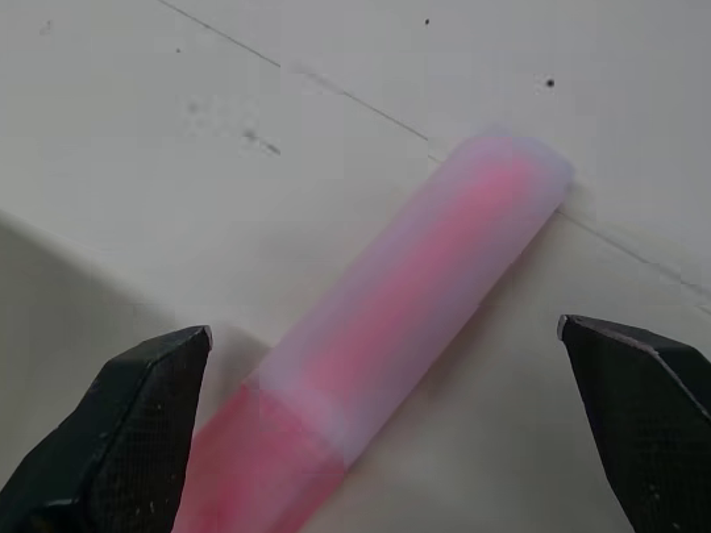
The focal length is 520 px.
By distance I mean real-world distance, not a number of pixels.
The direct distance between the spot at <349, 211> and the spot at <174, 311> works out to 47 mm.
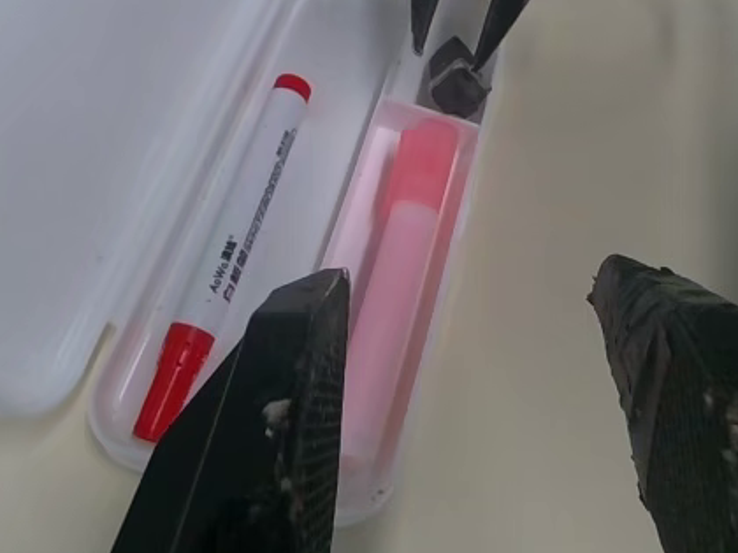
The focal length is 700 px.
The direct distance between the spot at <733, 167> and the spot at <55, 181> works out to 236 mm.
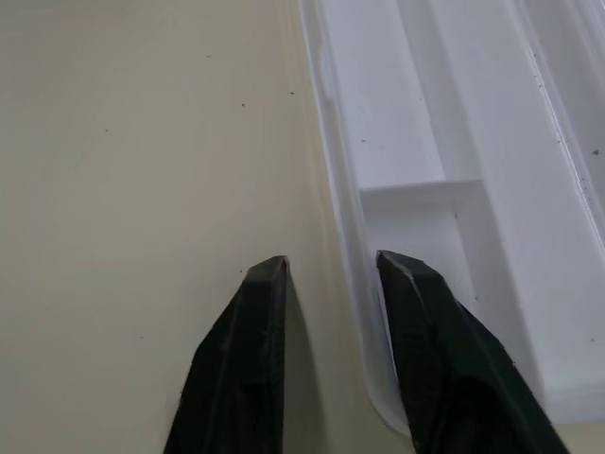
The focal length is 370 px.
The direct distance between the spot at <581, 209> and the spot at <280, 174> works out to 89 mm.
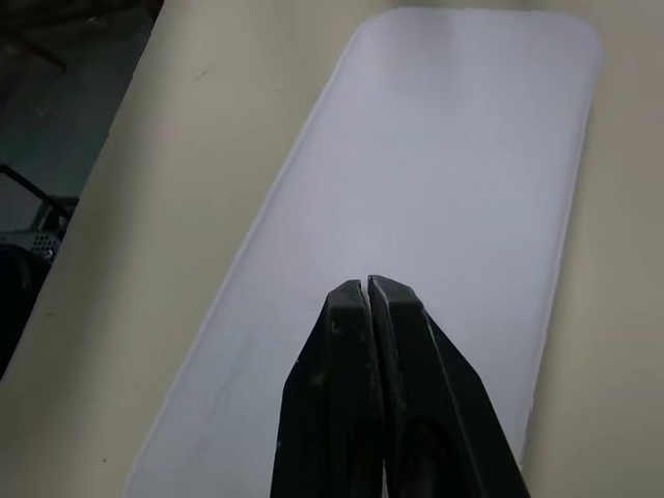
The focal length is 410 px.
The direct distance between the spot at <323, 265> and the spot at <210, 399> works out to 45 mm.
